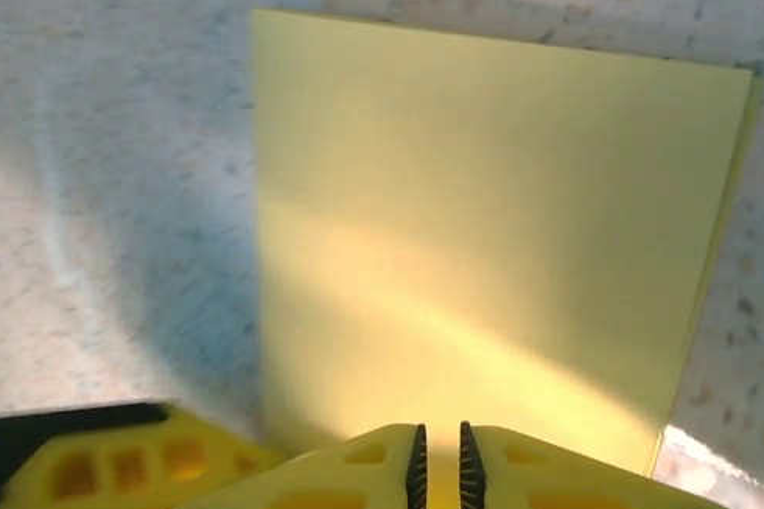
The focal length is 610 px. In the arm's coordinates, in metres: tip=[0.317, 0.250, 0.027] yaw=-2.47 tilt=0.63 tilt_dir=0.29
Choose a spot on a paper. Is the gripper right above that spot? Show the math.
Paper: pixel (489, 212)
Spot straight below the gripper: (519, 386)
Offset right in the picture ≈ -0.006 m
Offset up in the picture ≈ 0.033 m
Picture right, in the arm's axes = (cos(yaw), sin(yaw)) = (cos(-2.47), sin(-2.47)) = (-0.783, -0.622)
Picture up, in the arm's axes = (-sin(yaw), cos(yaw)) = (0.622, -0.783)
Move = offset right × picture right + offset up × picture up = -0.006 × (-0.783, -0.622) + 0.033 × (0.622, -0.783) = (0.025, -0.022) m
Goal = tip + move = (0.317, 0.250) + (0.025, -0.022) = (0.342, 0.228) m
Distance to move = √(0.025² + (-0.022)²) = 0.033 m
Lined up (within 0.02 m)? 0.033 ≥ 0.02, so no
